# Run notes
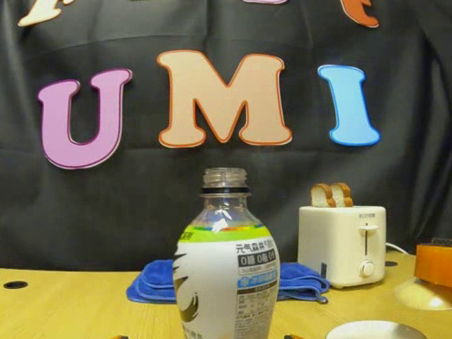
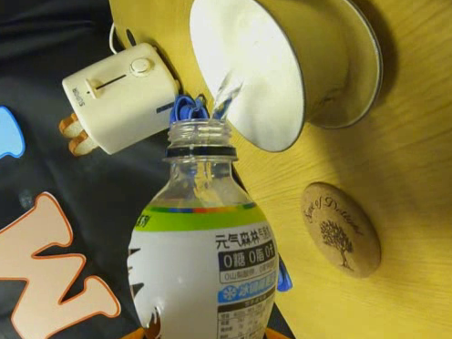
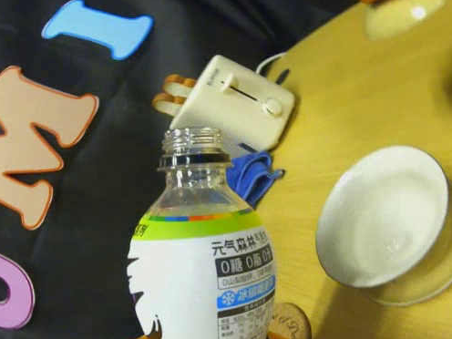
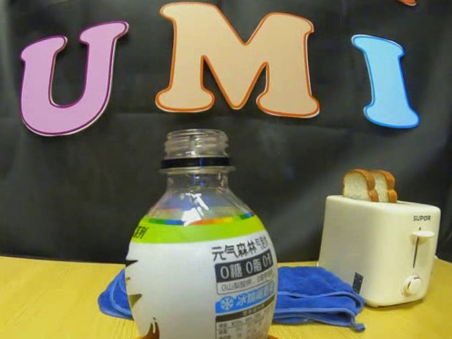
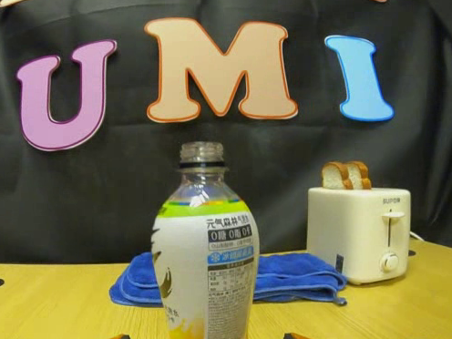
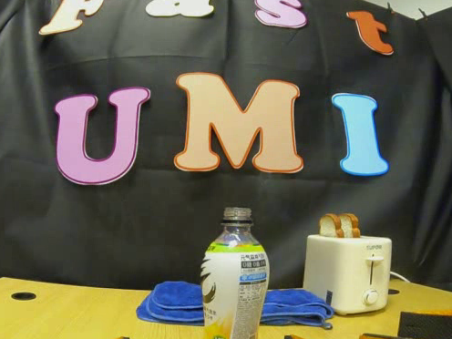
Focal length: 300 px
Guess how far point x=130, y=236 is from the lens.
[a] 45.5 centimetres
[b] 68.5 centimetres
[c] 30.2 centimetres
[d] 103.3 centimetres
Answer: b
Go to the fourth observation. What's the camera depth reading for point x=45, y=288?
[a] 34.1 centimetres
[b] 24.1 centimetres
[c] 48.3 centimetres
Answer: a
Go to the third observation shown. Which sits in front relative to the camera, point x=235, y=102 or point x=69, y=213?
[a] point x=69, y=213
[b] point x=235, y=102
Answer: b
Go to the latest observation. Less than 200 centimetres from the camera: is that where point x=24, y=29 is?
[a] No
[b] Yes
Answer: b
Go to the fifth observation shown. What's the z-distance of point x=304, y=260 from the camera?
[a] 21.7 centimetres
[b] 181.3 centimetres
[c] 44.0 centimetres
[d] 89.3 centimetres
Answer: c
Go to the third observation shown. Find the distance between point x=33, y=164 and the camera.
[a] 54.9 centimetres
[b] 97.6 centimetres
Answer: a
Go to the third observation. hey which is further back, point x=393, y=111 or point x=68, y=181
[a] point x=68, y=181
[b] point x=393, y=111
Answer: a
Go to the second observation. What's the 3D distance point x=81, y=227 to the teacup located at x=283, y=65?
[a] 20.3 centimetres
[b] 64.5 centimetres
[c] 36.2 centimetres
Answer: b
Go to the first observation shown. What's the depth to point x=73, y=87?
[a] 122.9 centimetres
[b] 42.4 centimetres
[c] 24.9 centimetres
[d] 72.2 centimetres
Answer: d
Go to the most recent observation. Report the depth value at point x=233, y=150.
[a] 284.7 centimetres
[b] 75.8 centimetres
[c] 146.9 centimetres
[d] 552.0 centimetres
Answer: b
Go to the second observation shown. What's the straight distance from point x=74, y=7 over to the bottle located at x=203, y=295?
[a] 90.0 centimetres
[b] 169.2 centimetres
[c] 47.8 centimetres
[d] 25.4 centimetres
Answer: a
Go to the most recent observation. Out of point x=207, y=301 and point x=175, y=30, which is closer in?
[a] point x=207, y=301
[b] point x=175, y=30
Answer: a
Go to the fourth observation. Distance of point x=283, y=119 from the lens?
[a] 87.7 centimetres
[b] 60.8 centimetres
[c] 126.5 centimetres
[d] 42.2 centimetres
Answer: b
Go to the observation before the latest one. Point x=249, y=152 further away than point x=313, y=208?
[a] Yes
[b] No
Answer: a
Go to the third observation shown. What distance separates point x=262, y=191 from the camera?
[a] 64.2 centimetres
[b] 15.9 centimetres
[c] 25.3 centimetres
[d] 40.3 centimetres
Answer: d
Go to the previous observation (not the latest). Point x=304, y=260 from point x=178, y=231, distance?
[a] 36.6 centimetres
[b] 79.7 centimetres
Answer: a
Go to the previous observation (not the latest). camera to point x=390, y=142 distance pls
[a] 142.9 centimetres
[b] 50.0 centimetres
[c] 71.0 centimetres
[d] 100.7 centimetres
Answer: c
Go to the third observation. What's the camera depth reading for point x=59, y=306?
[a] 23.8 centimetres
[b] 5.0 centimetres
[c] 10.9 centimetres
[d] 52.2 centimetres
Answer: d
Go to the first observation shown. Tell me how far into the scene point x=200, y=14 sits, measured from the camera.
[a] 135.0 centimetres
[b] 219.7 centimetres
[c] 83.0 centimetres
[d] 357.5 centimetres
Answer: c
